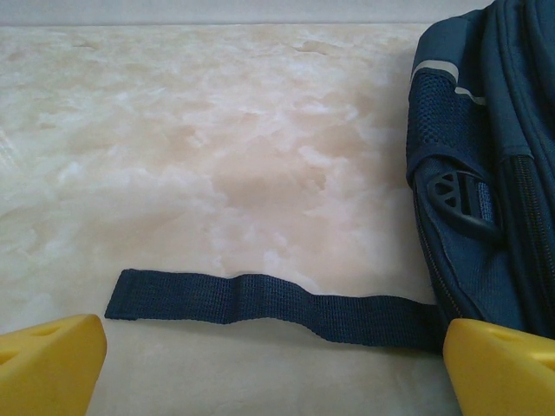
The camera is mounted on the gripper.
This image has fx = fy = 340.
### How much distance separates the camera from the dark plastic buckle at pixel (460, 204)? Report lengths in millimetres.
approx. 153 millimetres

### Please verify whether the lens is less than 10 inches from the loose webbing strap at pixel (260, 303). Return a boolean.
true

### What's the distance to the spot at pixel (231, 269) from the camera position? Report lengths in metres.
approx. 0.174 metres

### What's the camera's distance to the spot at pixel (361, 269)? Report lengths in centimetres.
approx. 17.7 centimetres

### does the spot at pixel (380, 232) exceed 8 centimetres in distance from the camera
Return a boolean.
true

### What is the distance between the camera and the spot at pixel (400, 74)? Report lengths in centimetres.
approx. 30.8 centimetres

